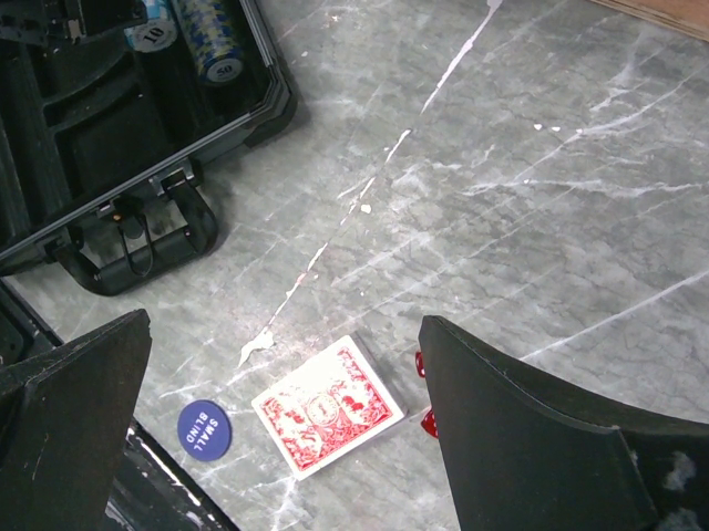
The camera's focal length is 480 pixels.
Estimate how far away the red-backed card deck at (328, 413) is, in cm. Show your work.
True size: about 6.4 cm
Endpoints: (299, 368), (351, 449)
Size in pixels = sqrt((351 - 299)^2 + (449 - 368)^2) = 96 px
Distance = focal length * true size / size in pixels = 480 * 6.4 / 96 = 32.0 cm
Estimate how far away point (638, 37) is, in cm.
28.8
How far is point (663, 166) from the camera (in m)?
0.283
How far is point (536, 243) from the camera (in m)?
0.305
